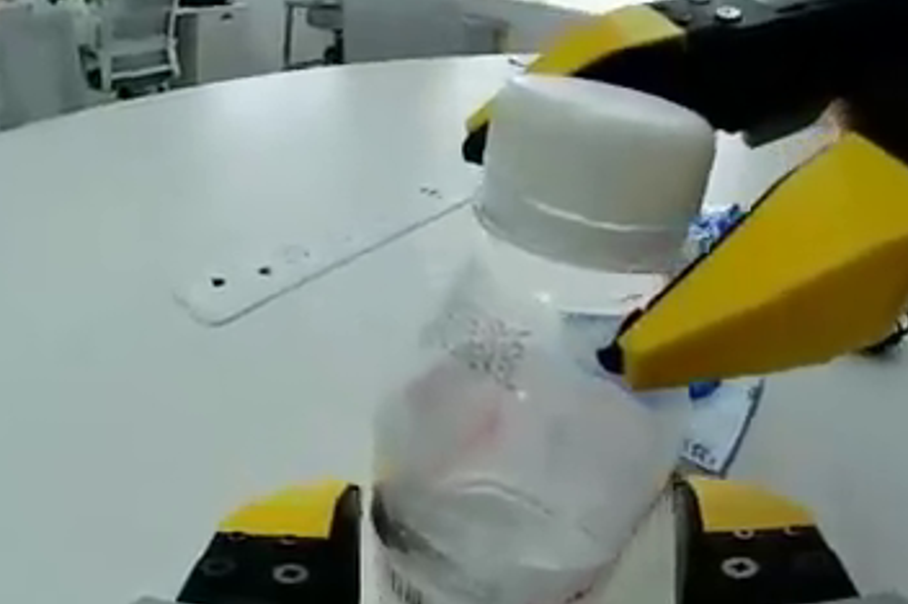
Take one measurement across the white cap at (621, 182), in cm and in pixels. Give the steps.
True span ~ 3.1 cm
Opposite edges: (486, 152), (702, 200)
Apparent span = sqrt((702 - 486)**2 + (200 - 152)**2) = 221 px
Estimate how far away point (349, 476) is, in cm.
20.6
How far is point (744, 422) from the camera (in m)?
0.258
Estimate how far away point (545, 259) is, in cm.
7.1
